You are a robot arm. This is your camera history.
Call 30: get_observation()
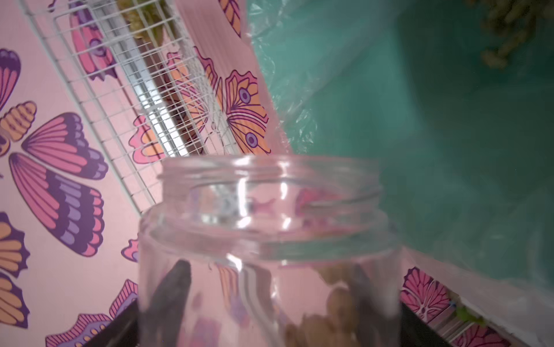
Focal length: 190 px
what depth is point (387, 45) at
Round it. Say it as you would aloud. nine inches
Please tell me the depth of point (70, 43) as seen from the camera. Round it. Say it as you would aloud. eleven inches
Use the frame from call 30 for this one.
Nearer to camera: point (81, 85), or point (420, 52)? point (420, 52)
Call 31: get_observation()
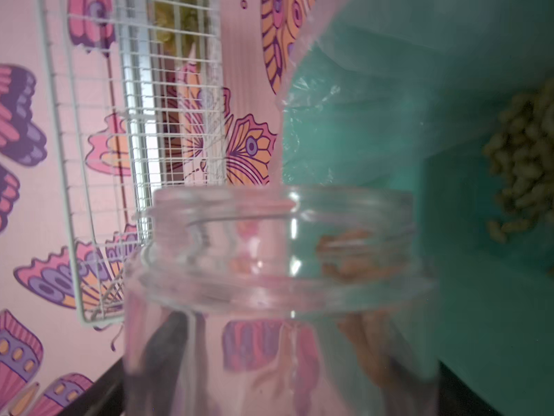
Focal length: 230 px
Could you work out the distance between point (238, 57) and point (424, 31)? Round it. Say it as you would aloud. ten inches
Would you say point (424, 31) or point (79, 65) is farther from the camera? point (79, 65)
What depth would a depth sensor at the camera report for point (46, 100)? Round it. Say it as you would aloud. eleven inches
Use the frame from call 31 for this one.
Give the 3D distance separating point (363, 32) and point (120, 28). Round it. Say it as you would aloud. ten inches
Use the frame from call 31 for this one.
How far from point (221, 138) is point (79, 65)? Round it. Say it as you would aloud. seven inches
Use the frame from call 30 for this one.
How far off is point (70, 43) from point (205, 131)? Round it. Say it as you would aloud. nine inches
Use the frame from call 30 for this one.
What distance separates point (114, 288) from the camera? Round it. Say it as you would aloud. thirteen inches
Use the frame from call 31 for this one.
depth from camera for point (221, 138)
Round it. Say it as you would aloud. thirteen inches
